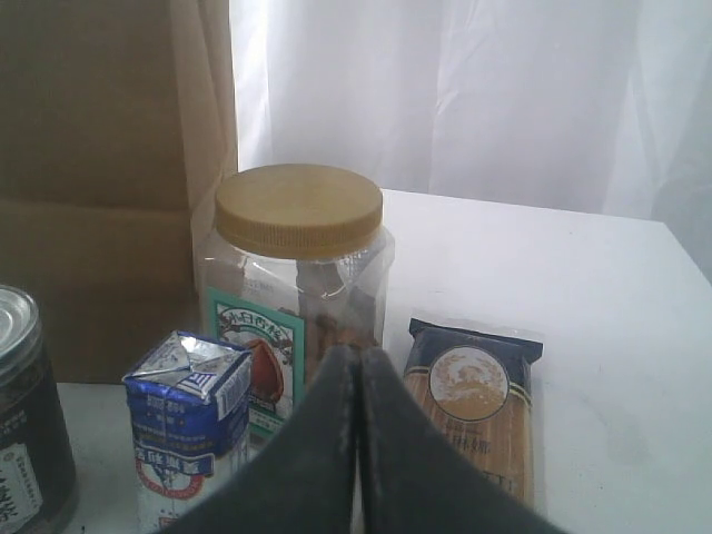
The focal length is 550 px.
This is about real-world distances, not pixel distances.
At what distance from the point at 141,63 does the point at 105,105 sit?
0.098ft

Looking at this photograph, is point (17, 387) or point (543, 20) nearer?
point (17, 387)

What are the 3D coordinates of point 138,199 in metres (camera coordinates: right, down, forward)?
(-0.124, -0.026, 0.318)

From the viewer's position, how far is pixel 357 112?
30.89 inches

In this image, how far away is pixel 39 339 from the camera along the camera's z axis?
25.0cm

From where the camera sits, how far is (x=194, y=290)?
14.08 inches

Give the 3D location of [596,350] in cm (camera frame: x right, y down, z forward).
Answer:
(20.1, 8.8, 45.7)

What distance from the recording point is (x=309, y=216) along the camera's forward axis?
0.915 feet

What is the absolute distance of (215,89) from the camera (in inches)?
12.19

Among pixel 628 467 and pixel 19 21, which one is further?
pixel 628 467

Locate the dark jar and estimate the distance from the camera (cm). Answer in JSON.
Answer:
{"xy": [28, 413], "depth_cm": 24.7}

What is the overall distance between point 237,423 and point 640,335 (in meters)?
0.375

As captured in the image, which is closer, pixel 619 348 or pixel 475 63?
pixel 619 348

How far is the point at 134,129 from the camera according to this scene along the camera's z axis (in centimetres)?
29.7

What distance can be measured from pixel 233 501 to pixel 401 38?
0.732 m

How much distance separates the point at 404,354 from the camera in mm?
438

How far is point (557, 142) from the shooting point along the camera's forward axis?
2.429ft

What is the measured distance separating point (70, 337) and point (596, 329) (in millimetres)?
416
